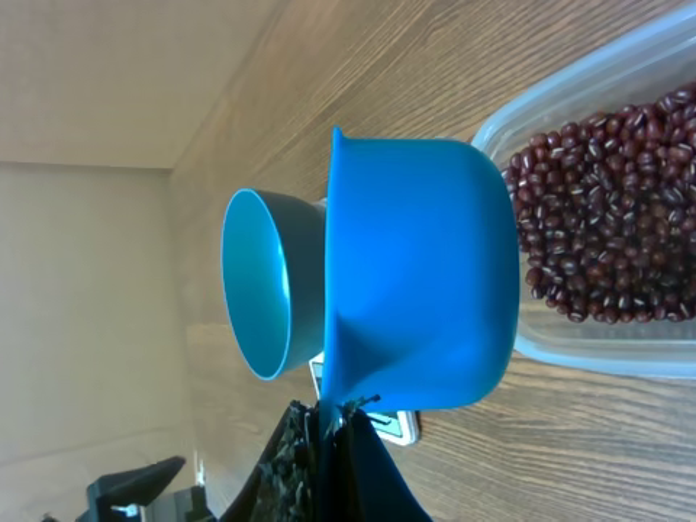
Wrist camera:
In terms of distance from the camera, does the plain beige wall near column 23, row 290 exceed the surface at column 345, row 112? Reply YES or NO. YES.
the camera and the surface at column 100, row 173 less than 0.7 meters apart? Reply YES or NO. NO.
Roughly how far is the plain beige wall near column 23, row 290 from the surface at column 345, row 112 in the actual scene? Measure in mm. 908 millimeters.
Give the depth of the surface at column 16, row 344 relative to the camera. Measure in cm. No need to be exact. 97 centimeters.
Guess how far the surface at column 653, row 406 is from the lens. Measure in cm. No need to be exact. 23 centimeters.
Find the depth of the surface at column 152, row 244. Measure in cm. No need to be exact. 115 centimeters.
